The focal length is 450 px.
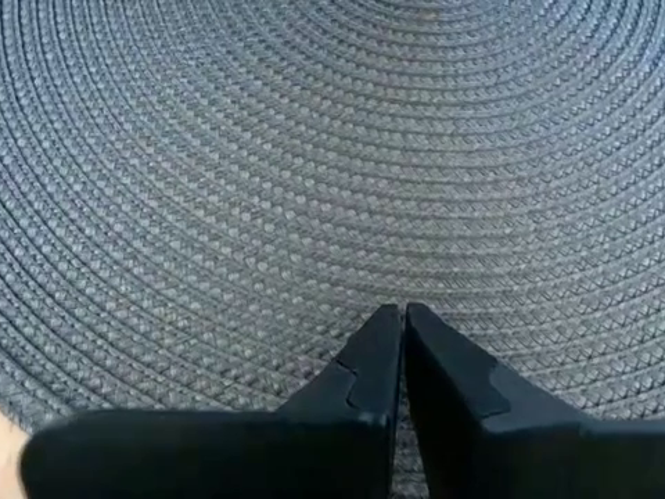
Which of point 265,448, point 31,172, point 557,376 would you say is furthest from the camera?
point 31,172

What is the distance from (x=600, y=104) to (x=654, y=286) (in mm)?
58

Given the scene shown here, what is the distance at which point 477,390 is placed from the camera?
0.209 ft

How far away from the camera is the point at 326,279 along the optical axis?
11.4cm

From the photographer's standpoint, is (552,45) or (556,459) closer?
(556,459)

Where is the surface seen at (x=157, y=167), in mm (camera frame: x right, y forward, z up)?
(-48, 125, 23)

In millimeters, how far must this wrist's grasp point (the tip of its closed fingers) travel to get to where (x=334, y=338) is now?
16

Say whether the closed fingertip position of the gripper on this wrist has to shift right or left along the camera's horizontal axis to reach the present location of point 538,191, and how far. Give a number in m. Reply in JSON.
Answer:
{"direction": "right", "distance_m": 0.040}

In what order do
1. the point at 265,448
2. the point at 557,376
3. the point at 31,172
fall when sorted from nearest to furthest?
the point at 265,448, the point at 557,376, the point at 31,172

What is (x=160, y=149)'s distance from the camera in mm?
128

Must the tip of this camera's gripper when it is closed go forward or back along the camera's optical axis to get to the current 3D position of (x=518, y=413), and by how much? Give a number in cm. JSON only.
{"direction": "back", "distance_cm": 5.1}

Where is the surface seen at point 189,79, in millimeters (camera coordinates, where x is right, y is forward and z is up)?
(-42, 136, 50)

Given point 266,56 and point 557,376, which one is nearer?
point 557,376

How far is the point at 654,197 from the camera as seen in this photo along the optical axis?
0.118 meters

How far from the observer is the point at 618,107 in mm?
130

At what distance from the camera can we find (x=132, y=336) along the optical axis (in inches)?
4.33

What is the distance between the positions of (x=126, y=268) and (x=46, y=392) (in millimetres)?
33

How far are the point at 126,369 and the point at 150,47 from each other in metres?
0.096

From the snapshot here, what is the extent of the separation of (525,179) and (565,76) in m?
0.041

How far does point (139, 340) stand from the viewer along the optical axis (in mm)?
109

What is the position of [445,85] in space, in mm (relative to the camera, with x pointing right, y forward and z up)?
(34, 134, 50)

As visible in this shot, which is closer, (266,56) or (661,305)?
(661,305)

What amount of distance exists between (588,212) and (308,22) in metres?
0.102

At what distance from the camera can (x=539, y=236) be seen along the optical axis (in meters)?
0.115

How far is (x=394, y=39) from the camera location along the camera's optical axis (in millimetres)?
140

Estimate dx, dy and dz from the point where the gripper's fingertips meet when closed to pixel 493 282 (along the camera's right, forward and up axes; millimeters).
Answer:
(25, 3, 12)
